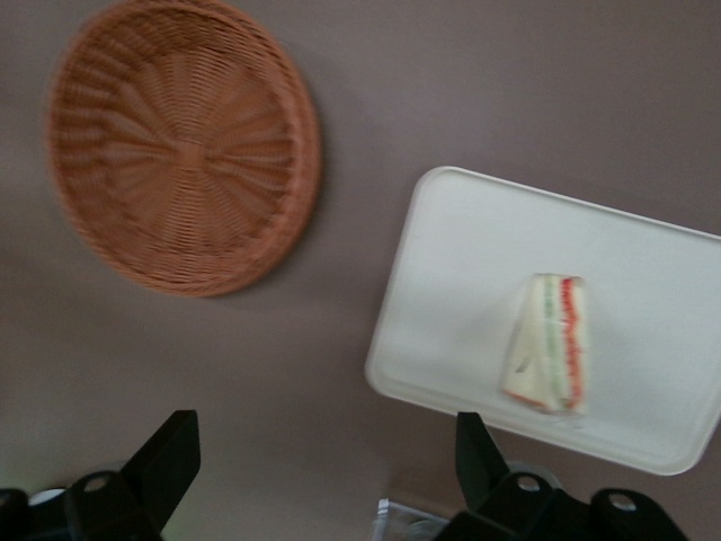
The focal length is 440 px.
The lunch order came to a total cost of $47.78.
Camera distance of the tray at (473,271)? 18.6 inches
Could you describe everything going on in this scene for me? A round woven basket and a white rectangular tray sit on a plain grey-brown surface, and a wrapped sandwich wedge lies on the tray. Two black gripper parts reach in from the bottom edge, with a clear object partly visible between them.
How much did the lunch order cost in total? $47.78
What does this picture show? It shows a view from above of an empty wicker basket beside a white tray holding a wrapped sandwich, with black gripper parts at the bottom.
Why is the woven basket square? The woven basket is actually round, not square.
